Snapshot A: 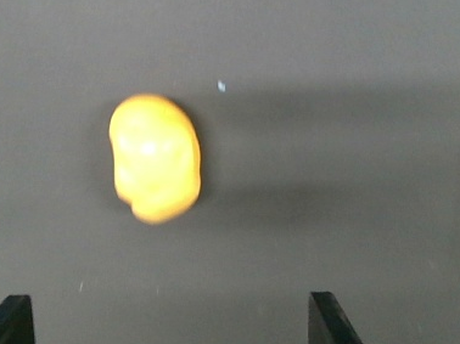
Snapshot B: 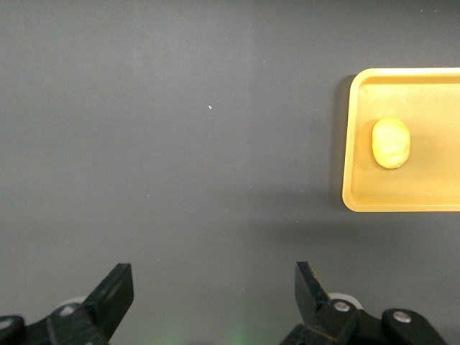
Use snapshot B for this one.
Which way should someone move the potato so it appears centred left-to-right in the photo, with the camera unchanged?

left

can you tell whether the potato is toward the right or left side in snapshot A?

left

